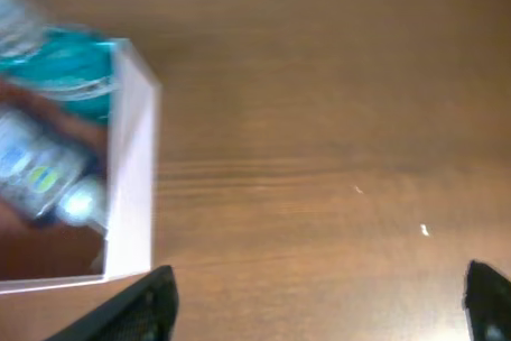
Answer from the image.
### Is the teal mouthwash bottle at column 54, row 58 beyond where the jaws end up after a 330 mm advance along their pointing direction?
No.

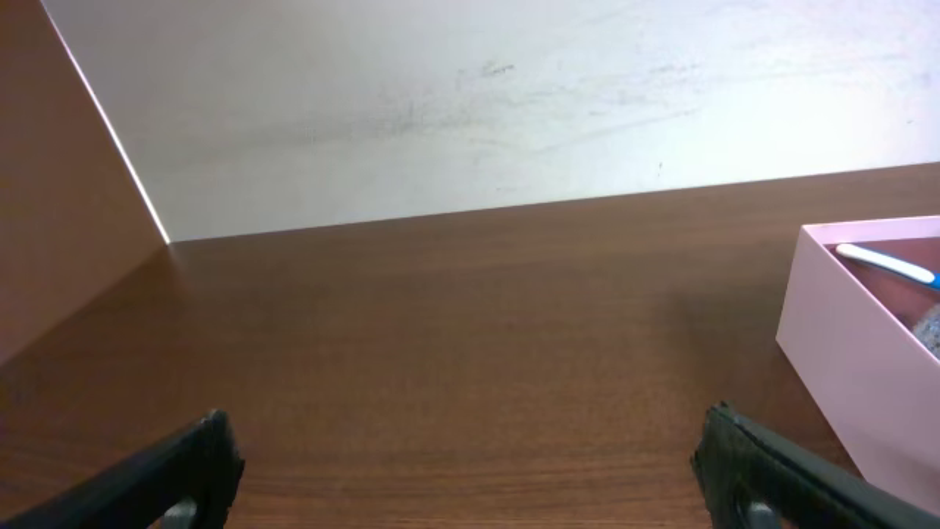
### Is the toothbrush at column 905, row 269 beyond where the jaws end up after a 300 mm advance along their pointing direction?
No.

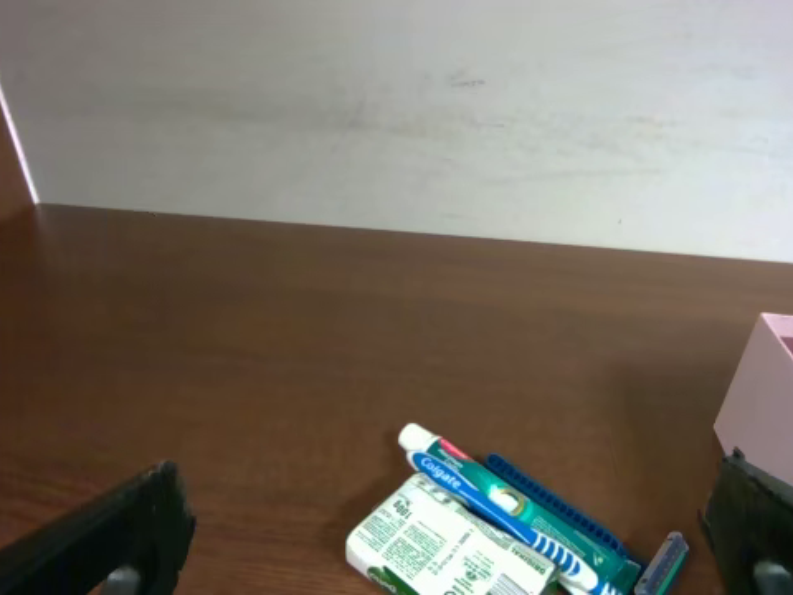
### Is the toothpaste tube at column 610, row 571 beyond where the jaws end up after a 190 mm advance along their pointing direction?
No.

